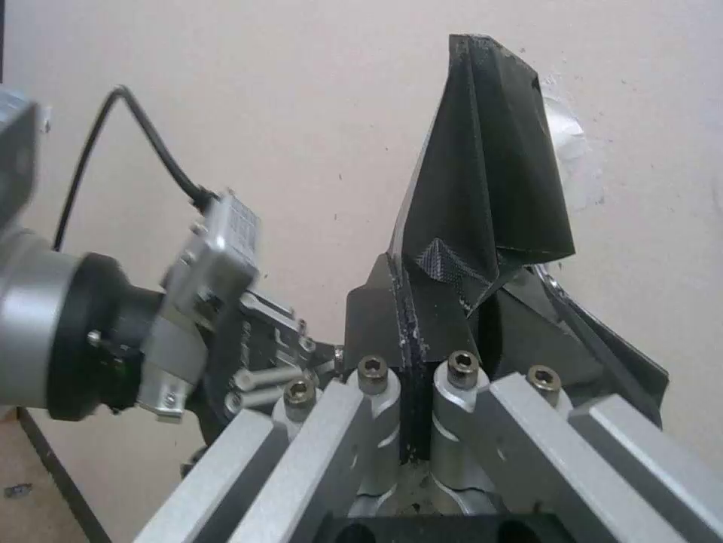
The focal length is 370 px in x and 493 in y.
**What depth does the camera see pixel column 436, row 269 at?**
I'd say 0.14 metres.

